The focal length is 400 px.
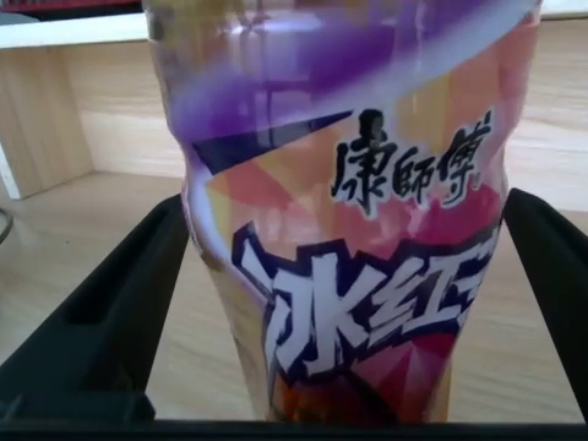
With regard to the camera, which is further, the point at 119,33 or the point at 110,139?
the point at 110,139

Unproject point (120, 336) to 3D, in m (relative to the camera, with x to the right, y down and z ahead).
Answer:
(-0.032, 0.022, 0.078)

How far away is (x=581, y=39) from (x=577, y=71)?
2.5cm

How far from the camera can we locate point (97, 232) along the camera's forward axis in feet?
1.261

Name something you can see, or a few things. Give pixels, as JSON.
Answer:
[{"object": "bottle", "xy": [359, 245]}]

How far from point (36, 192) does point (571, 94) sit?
57.4 cm

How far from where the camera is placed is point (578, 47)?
1.008 feet

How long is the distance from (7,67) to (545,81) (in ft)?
1.779

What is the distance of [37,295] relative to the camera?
297mm

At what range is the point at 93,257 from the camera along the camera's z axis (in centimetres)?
34.0

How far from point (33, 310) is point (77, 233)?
119 mm

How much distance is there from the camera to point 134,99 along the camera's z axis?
0.493m

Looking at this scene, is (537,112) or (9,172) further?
(9,172)

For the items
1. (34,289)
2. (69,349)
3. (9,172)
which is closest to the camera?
(69,349)

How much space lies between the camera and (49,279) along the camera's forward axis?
0.315 meters

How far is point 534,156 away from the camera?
354 millimetres

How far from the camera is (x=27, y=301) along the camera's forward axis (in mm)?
290

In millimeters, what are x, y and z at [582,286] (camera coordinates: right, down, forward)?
(62, 14, 81)
